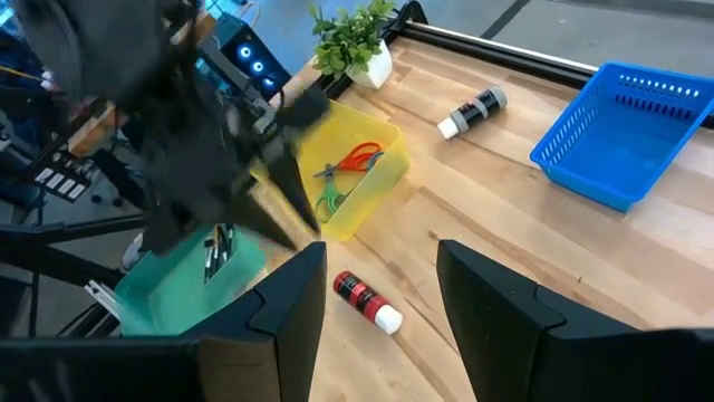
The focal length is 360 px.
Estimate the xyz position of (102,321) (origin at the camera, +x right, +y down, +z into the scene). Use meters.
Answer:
(-0.516, 0.249, 0.733)

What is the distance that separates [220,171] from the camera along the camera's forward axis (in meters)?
0.239

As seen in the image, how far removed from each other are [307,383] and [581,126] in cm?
47.5

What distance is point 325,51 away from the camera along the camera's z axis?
1.971ft

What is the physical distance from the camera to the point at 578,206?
409 millimetres

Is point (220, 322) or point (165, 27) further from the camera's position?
point (165, 27)

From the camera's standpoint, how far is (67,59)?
0.633ft

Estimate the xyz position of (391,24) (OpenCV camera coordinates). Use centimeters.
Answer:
(7.1, -34.4, 71.4)

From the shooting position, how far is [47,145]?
1512 millimetres

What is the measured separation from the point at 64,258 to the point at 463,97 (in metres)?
0.700

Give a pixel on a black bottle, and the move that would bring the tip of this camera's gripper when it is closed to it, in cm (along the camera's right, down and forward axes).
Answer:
(474,109), offset (15.8, -14.3, 40.3)

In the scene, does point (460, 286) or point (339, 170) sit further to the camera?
point (339, 170)

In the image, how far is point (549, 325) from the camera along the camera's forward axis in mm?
62

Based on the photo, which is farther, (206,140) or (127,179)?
(127,179)

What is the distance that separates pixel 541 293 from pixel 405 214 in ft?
1.458

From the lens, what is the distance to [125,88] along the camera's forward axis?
0.199 meters

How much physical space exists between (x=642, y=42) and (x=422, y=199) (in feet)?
4.774

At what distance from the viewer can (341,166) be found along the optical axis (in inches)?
24.30
